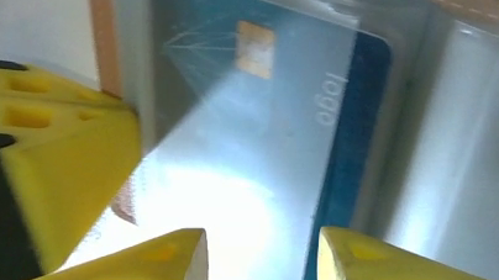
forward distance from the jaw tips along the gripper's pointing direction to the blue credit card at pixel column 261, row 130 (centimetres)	2
